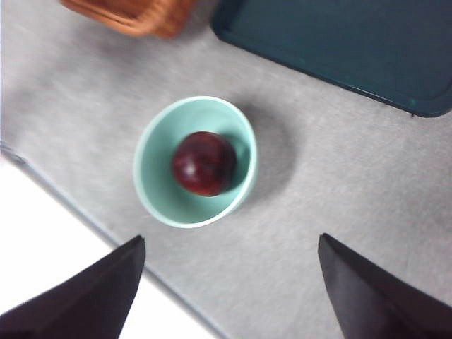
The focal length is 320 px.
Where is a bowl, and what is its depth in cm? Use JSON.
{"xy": [178, 207], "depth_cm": 30.7}
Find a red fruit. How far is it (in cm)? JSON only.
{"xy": [203, 164], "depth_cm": 27.7}
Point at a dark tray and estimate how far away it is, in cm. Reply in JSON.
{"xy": [385, 49], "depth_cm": 29.2}
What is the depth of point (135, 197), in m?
0.366
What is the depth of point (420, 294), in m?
0.078
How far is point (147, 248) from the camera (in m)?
0.346
